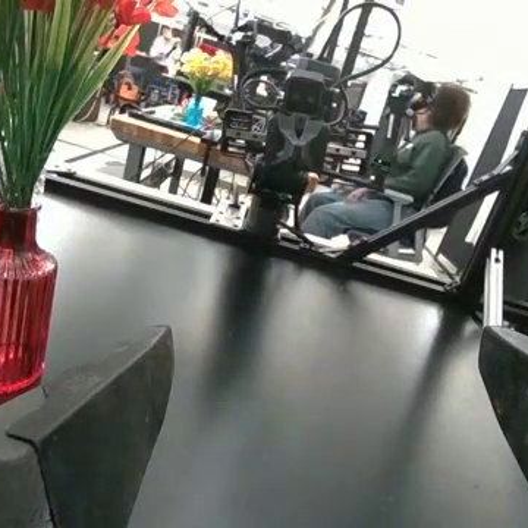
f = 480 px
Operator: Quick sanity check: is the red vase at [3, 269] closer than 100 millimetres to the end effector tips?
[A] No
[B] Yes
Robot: [A] No
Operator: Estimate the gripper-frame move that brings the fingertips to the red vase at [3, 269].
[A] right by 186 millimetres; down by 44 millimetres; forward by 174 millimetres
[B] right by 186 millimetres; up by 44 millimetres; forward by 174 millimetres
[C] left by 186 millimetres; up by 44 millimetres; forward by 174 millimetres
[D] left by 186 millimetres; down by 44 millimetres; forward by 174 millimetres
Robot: [D] left by 186 millimetres; down by 44 millimetres; forward by 174 millimetres
